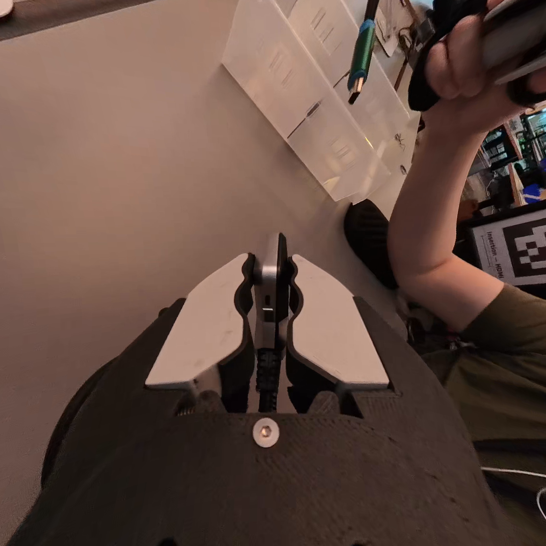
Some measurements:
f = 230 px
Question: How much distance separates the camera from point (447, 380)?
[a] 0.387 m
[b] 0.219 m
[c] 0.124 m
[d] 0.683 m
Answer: [a] 0.387 m

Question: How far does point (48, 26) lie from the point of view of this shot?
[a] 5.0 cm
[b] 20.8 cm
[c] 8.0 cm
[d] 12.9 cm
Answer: [b] 20.8 cm

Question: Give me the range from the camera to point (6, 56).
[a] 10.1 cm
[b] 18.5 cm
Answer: [b] 18.5 cm

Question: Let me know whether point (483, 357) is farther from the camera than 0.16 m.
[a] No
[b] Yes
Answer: [b] Yes

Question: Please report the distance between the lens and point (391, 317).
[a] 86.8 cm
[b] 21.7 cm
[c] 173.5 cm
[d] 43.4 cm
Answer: [d] 43.4 cm

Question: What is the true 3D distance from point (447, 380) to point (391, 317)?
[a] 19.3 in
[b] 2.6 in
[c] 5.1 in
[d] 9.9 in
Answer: [c] 5.1 in

